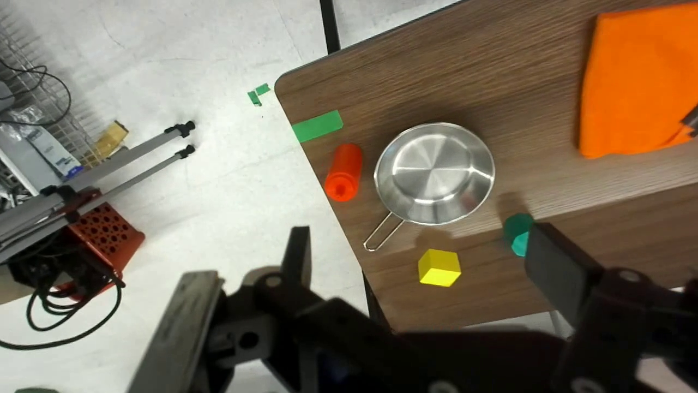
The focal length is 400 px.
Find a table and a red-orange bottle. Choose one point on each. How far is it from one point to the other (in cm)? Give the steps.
Table: at (523, 71), depth ≈ 42.0 cm
Red-orange bottle: at (344, 170), depth ≈ 41.0 cm
Gap in the image plane ≈ 21.4 cm
Depth gap = 42.0 − 41.0 = 1.0 cm
Distance = √(gap in the image plane² + depth gap²) = √(21.4² + 1.0²) = 21.4 cm
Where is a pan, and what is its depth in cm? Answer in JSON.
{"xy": [434, 174], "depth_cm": 49.0}
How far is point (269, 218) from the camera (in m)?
1.437
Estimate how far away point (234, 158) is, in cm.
132.2
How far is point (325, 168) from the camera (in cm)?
50.6
